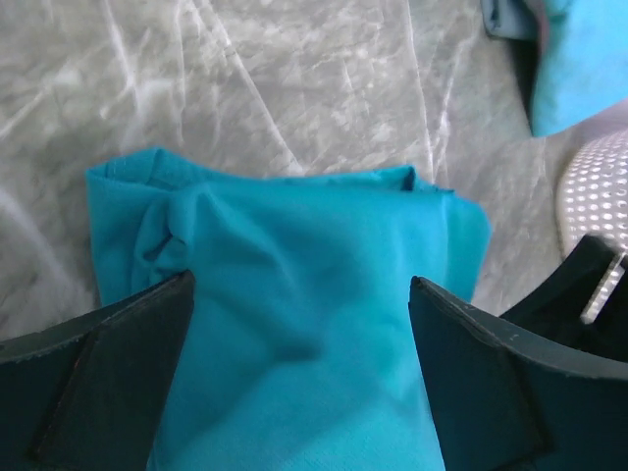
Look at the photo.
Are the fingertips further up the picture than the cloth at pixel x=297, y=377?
Yes
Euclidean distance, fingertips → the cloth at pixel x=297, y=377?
About 5 cm
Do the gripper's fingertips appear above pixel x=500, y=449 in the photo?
Yes
